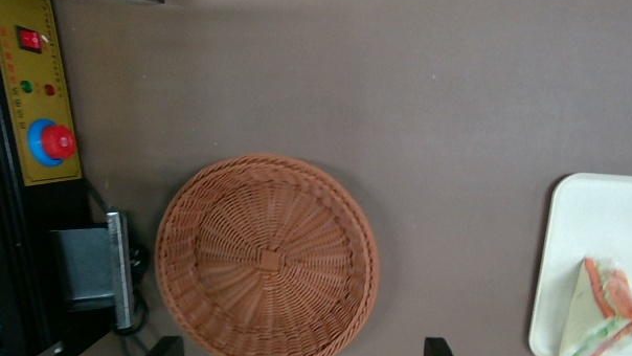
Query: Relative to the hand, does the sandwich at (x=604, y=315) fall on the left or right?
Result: right
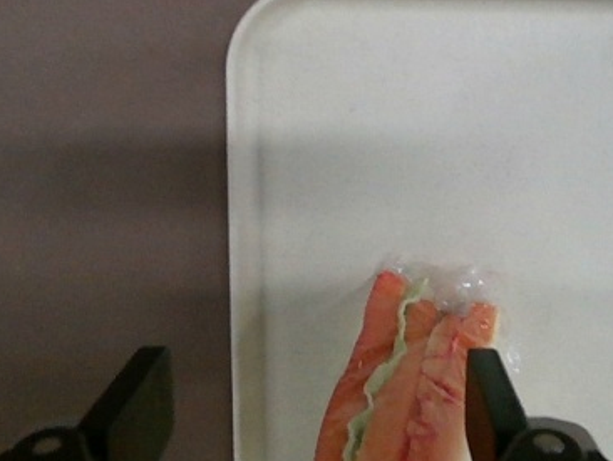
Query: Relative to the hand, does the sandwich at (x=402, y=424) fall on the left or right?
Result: right
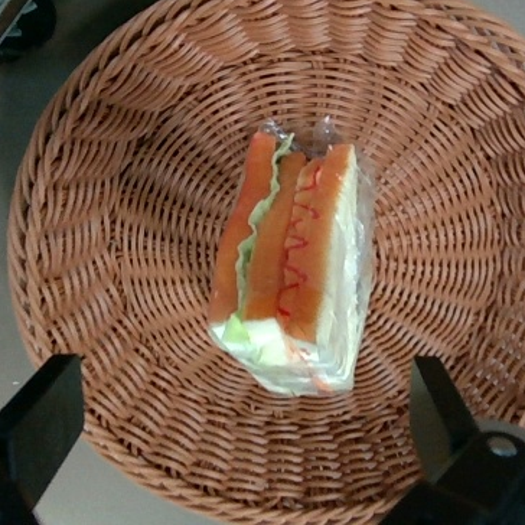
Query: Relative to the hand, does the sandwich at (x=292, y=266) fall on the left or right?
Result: right
